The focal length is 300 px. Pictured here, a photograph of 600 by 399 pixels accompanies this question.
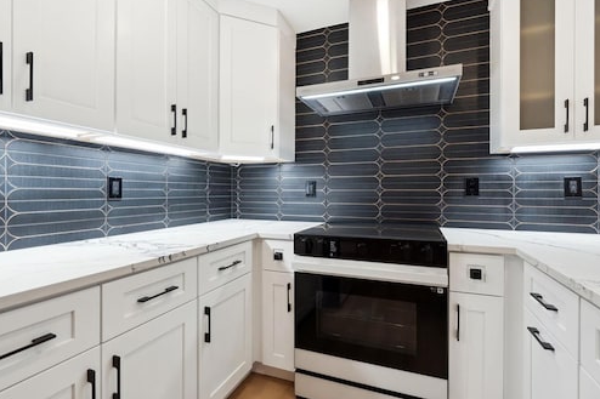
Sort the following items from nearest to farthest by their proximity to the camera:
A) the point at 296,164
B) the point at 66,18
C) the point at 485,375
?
the point at 66,18 < the point at 485,375 < the point at 296,164

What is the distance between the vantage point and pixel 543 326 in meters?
1.14

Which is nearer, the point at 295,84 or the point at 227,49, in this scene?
the point at 227,49

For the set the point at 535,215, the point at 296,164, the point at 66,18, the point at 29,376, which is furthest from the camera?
the point at 296,164

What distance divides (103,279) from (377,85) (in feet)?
4.93

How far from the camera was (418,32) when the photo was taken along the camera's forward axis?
6.66 ft

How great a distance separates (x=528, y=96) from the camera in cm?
155

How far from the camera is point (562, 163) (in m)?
1.75

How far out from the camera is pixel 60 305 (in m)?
0.84

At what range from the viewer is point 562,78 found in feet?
4.86

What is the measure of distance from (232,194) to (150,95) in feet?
4.00

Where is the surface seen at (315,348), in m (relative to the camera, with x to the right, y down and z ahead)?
(0.08, 0.82, 1.68)

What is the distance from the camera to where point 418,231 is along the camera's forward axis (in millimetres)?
1790

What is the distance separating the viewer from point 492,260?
1.42m

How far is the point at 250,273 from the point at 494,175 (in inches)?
64.6

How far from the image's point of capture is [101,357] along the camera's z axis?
3.18 feet

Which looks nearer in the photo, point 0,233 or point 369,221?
point 0,233

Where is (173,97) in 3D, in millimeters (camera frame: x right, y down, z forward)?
(-679, -551, 1608)

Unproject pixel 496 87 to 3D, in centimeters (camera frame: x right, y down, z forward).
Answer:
(114, -65, 171)

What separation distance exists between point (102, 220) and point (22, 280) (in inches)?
31.4

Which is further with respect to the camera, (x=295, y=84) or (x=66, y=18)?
(x=295, y=84)

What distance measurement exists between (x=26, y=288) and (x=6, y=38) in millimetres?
778

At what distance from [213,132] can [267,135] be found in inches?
14.4
